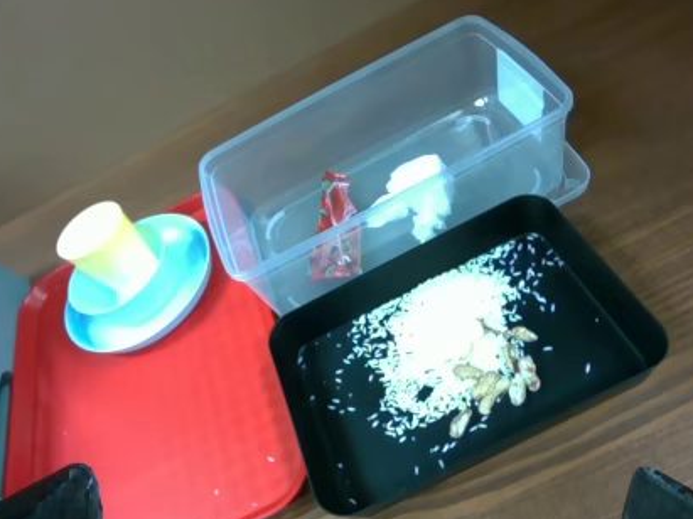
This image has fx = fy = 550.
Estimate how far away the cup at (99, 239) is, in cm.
56.7
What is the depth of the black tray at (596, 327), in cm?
41.9
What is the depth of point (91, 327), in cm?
57.1
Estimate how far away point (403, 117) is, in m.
0.58
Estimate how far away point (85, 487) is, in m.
0.09
